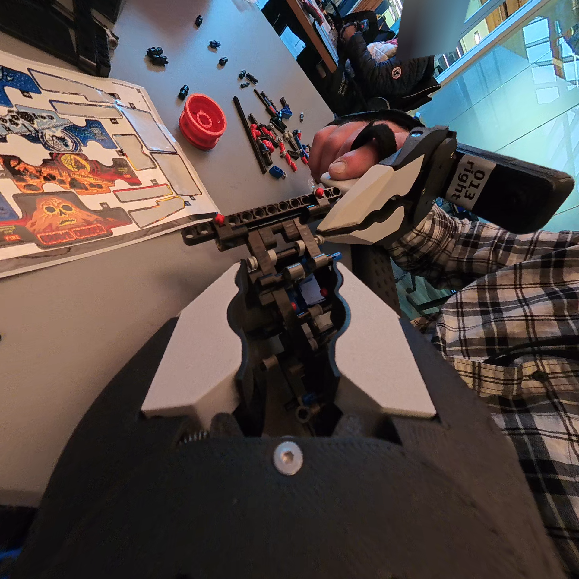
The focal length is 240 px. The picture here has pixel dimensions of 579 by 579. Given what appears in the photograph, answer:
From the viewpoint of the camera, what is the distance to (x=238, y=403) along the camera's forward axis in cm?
7.4

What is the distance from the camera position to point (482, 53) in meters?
2.921

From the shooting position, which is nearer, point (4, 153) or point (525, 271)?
point (4, 153)

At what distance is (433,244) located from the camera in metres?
0.378

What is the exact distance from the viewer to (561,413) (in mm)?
230

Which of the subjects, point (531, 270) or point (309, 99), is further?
point (309, 99)

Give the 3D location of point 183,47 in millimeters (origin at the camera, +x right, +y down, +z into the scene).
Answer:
(-102, -233, 234)

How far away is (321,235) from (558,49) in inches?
173.44

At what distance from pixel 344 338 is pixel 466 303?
0.342 metres

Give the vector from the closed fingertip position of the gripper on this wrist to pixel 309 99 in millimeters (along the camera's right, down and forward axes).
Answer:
(39, -360, 329)

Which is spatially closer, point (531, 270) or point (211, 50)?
point (211, 50)

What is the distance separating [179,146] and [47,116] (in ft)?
0.240

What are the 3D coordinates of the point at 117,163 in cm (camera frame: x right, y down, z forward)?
(-10.0, -7.3, 14.1)

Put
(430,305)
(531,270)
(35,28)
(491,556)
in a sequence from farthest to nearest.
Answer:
(430,305) → (531,270) → (35,28) → (491,556)

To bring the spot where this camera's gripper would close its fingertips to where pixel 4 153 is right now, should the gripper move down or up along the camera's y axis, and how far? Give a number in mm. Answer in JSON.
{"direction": "up", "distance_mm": 43}

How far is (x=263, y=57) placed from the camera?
0.380 meters

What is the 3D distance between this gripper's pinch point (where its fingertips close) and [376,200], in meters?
0.072

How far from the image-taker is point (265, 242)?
13.8 centimetres

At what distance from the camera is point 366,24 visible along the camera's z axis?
2.006m

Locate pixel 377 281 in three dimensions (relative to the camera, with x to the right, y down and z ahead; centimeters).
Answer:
(11.6, -1.1, 32.0)

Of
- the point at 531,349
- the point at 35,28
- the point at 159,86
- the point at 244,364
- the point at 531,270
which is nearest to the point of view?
the point at 244,364

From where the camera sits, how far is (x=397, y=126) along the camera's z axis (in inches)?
8.65

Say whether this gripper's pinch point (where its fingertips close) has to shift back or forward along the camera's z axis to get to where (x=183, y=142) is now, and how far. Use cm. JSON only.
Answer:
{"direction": "forward", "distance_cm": 3.6}

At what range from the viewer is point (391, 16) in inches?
138.89

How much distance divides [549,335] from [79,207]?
42.0 centimetres

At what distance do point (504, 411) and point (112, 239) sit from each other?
0.378m

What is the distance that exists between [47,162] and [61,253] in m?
0.047
